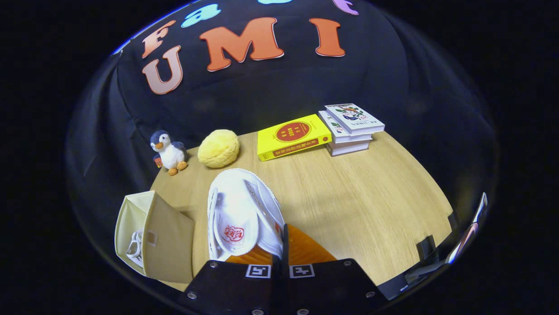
> What's the length of the vector from the plush penguin at (169, 152) to the yellow book at (294, 137)?
[A] 36 cm
[B] 108 cm
[C] 52 cm
[D] 75 cm
C
> Judging from the image, how far is the yellow plush ball at (218, 148) from the wooden table at (361, 204)?
[A] 47 cm
[B] 87 cm
A
> What's the depth to the yellow plush ball at (218, 148)?
[A] 47 cm
[B] 24 cm
[C] 34 cm
A
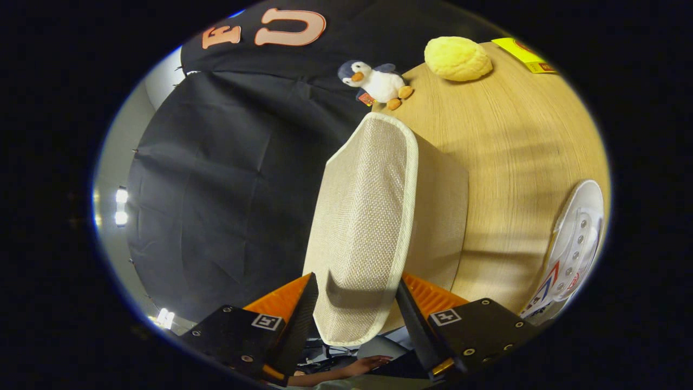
> What's the length of the vector from the spot at pixel (273, 147) to the box lid at (368, 216)?
[A] 83 cm
[B] 147 cm
[C] 46 cm
[D] 262 cm
A
> Judging from the image, how far is the spot at pixel (349, 121) from the spot at pixel (430, 208)?
[A] 89 cm
[B] 170 cm
[C] 324 cm
[D] 619 cm
A
> What's the depth to the box lid at (368, 216)?
[A] 12 cm
[B] 17 cm
A
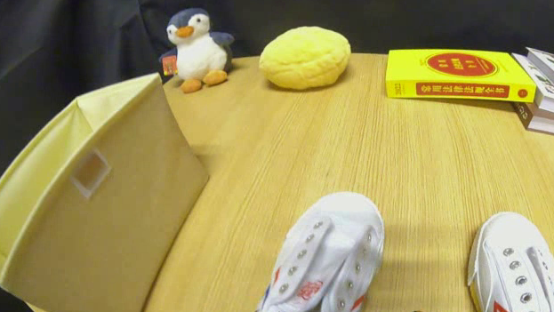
> What's the length of the vector from the spot at pixel (520, 39) to the yellow book at (458, 76)?
[A] 20 cm
[B] 34 cm
B
> Judging from the image, how far is the spot at pixel (553, 156) from the yellow bun-shaped cushion at (305, 58)?
[A] 178 cm
[B] 70 cm
[C] 43 cm
[D] 111 cm
C
> What's the depth to the plush penguin at (196, 49)?
[A] 95 cm
[B] 254 cm
[C] 58 cm
[D] 156 cm
C
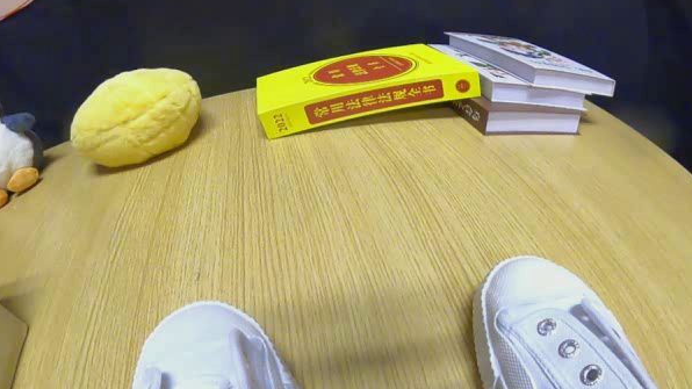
> What's the length of the vector from the spot at pixel (87, 120) to the spot at pixel (512, 127)?
[A] 93 cm
[B] 25 cm
[C] 13 cm
[D] 48 cm
D
> Judging from the image, how far is the wooden table at (346, 220) from the yellow bun-shaped toy at (135, 116)?
[A] 7 cm
[B] 14 cm
[C] 51 cm
[D] 26 cm
D
> What's the depth to the yellow book at (363, 87)?
[A] 66 cm
[B] 41 cm
B
